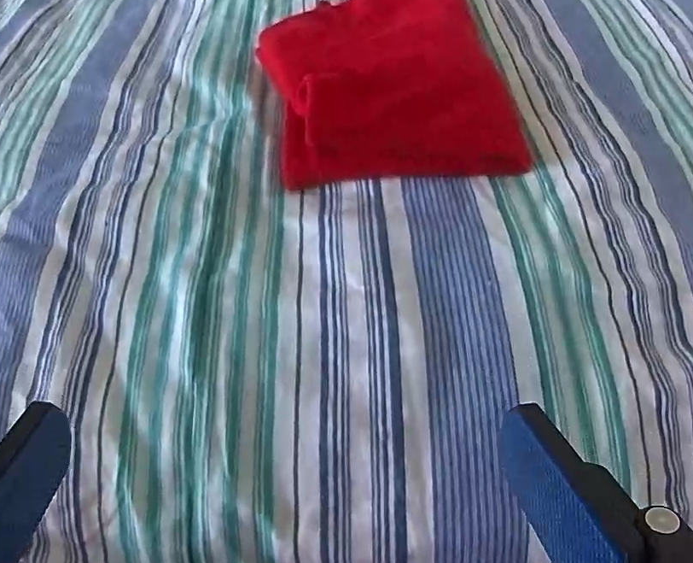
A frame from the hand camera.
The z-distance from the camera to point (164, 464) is 27.3 centimetres.
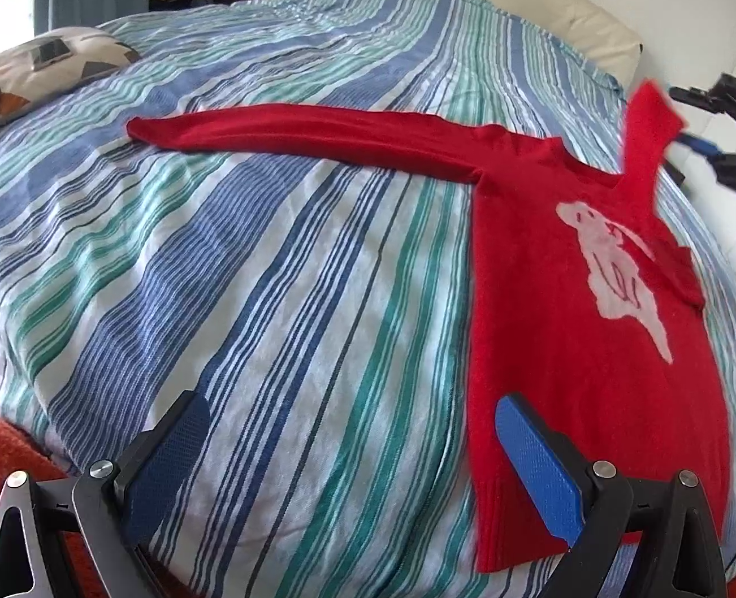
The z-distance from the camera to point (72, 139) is 22.2 centimetres.
